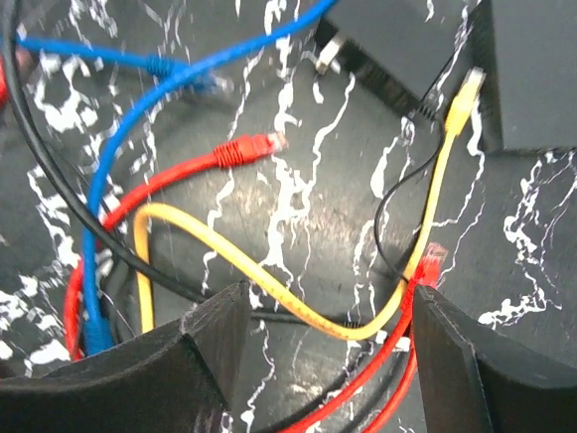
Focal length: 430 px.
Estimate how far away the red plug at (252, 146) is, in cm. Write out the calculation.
True size ~ 4.3 cm
Opposite edges: (216, 159), (284, 136)
Size in the image = sqrt((284 - 216)**2 + (159 - 136)**2) = 72 px
Distance = focal length * true size / size in the image = 430 * 4.3 / 72 = 25.7 cm
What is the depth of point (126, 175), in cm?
24.0
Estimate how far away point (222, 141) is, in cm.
25.2
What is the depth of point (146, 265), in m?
0.22
